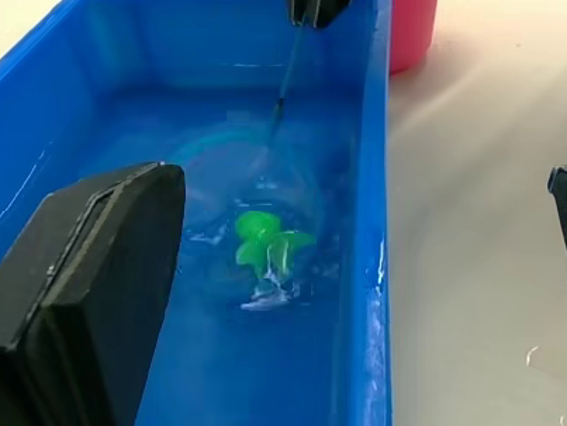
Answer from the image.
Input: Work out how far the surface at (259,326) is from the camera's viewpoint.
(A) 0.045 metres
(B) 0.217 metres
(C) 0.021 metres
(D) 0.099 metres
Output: B
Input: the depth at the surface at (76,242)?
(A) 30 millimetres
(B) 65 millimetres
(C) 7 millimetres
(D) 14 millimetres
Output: B
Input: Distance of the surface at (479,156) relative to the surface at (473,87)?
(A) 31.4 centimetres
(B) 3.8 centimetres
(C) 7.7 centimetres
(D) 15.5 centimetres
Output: C
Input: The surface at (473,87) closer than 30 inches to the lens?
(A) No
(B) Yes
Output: B
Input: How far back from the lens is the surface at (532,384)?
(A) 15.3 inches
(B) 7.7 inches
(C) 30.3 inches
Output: B
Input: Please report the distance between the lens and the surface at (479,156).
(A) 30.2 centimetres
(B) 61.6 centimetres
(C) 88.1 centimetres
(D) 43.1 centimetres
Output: A
